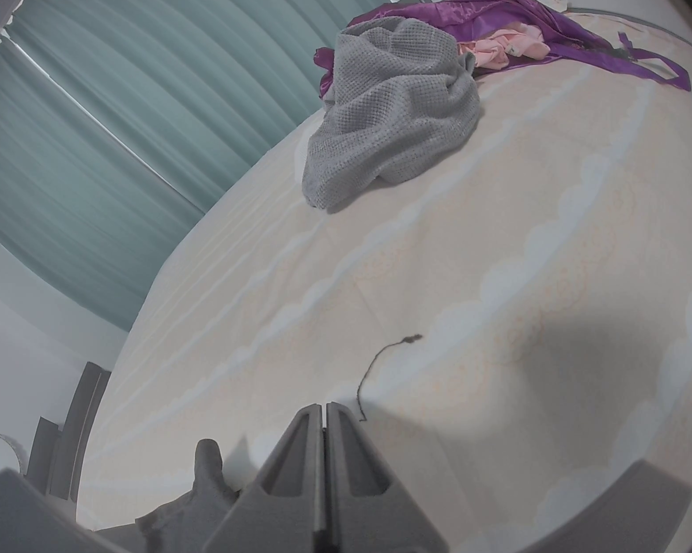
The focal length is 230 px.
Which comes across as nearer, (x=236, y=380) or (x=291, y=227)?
(x=236, y=380)

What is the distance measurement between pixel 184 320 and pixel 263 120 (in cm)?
117.4

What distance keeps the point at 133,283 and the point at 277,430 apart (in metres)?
2.05

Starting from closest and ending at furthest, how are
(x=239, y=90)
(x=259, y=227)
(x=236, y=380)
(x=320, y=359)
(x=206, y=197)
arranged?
(x=320, y=359) → (x=236, y=380) → (x=259, y=227) → (x=239, y=90) → (x=206, y=197)

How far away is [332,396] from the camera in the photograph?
4.04 inches

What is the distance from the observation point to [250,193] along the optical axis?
53.4cm

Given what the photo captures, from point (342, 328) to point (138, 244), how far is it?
1.77 m

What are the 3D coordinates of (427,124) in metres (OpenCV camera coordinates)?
(0.059, -0.106, 0.142)

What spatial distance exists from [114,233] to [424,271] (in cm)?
187.7

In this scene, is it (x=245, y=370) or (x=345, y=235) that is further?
(x=345, y=235)

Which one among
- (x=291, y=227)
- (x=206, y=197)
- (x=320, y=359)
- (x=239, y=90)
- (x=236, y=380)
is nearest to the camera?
(x=320, y=359)

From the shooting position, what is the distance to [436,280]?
111mm

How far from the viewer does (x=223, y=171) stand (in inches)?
43.46

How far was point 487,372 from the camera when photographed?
0.246 feet

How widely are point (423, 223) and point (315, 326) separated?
92 mm

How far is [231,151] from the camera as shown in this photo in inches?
41.59

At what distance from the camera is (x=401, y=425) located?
7.9cm

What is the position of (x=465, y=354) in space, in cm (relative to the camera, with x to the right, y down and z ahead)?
(4.8, 3.0, 8.3)

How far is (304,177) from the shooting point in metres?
0.22

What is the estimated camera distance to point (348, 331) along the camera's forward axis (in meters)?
0.12

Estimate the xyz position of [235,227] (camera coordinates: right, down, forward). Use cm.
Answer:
(-21.4, -10.0, 41.2)

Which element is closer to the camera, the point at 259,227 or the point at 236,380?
the point at 236,380

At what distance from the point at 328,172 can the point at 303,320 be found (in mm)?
116
